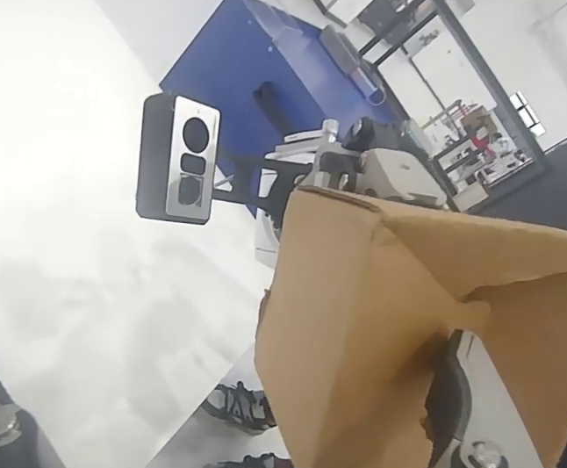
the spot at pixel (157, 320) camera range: 39.2 cm
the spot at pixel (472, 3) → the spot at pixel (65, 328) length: 728.2 cm
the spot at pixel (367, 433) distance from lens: 11.6 cm
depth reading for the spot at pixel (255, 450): 127.0 cm
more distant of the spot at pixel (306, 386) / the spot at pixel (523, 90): the spot at pixel (523, 90)
